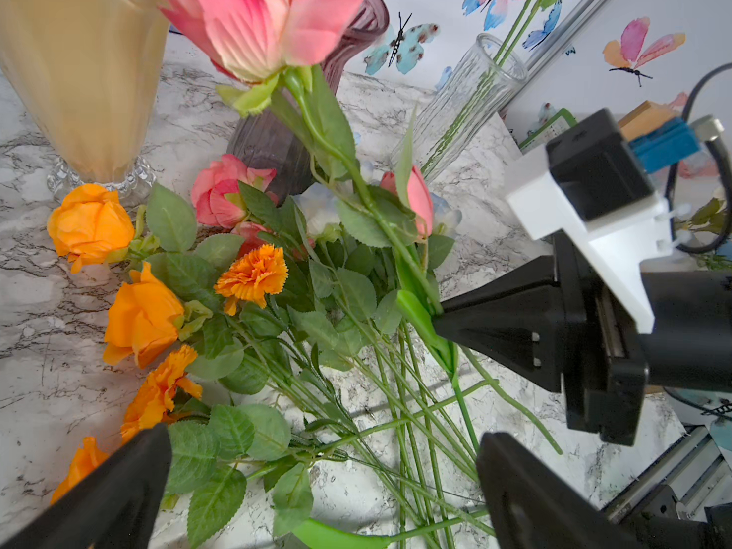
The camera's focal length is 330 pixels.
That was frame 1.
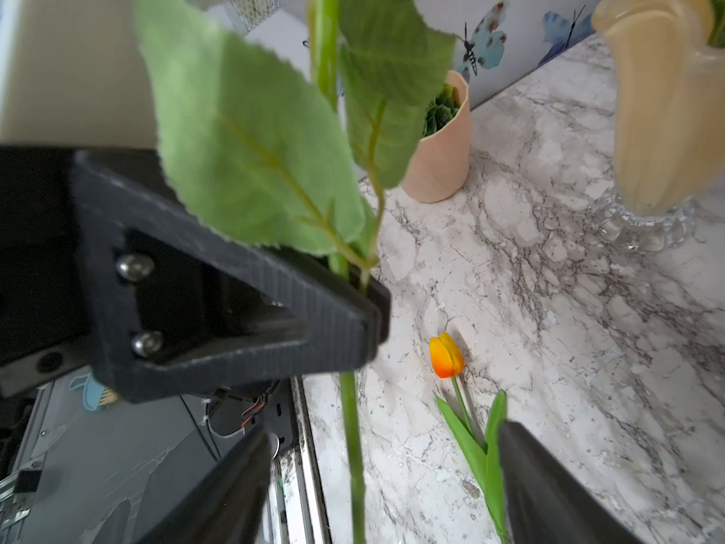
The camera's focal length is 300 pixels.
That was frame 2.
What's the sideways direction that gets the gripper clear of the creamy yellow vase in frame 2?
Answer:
Left.
